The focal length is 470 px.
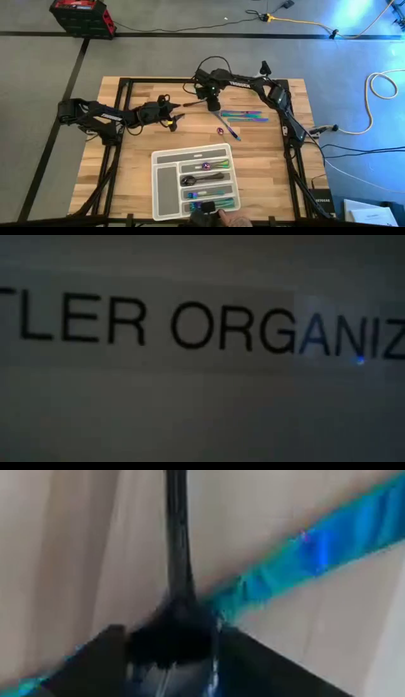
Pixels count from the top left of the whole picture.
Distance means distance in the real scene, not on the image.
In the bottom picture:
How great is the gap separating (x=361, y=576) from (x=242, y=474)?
0.046m

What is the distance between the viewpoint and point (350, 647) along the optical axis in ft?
0.474

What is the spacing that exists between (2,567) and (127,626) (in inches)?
1.46

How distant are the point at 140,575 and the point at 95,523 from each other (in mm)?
18

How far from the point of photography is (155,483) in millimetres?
119

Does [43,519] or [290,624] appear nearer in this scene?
[43,519]

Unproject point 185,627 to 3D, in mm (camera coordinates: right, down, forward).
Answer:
(-5, 11, 121)

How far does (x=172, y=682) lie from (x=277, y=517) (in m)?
0.052

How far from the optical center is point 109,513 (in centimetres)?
11.8

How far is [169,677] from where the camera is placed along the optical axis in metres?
0.116

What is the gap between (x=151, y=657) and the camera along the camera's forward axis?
116 millimetres

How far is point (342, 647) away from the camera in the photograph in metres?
0.144

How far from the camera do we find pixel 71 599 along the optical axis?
12.0 cm

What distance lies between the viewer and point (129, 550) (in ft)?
0.398

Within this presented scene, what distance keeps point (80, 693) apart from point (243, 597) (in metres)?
0.067

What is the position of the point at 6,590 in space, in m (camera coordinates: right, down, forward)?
(-0.051, 0.002, 0.115)

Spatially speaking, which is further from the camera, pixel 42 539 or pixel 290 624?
pixel 290 624

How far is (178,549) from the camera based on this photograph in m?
0.121

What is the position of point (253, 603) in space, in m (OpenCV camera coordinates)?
(0.013, 0.005, 0.129)
